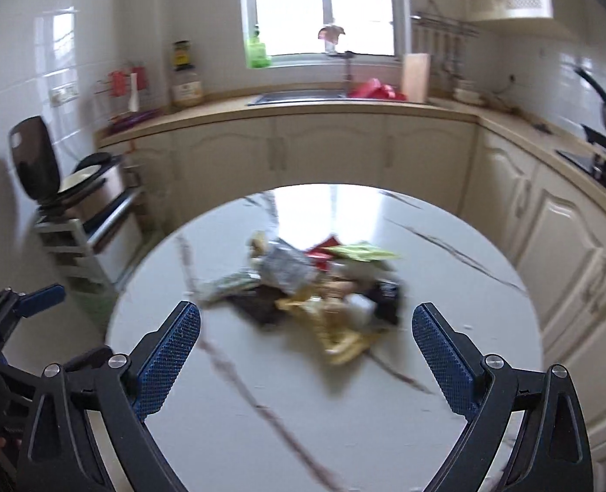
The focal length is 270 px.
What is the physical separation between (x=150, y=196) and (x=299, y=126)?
0.701 meters

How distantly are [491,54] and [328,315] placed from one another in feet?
5.747

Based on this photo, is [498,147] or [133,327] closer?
[133,327]

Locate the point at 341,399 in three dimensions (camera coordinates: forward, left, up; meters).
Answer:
(0.198, -0.032, -0.129)

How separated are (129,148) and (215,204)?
0.458 meters

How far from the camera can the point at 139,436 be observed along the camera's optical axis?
1.69 inches

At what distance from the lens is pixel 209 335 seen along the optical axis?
0.254 metres

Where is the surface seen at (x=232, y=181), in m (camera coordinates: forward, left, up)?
(1.000, 0.274, 0.249)

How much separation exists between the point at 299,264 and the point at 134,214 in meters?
0.910

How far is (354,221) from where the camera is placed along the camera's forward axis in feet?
1.302

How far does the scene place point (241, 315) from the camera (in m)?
0.273

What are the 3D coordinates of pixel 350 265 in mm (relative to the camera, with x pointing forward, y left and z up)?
(292, -52, -22)

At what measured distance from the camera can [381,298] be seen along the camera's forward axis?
0.256 metres

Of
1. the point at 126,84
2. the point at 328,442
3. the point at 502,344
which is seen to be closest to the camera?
the point at 328,442

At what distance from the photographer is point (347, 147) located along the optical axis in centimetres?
91.3

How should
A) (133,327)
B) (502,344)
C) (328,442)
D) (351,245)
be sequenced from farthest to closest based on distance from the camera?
(351,245) → (133,327) → (502,344) → (328,442)

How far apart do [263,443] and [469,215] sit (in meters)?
1.158

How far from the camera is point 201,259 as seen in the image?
34.9 cm

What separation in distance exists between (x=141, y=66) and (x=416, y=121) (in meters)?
1.327

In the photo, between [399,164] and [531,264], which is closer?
[531,264]

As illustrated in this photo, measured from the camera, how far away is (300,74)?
3.874 ft

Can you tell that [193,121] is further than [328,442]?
Yes

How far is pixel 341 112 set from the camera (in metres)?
0.835
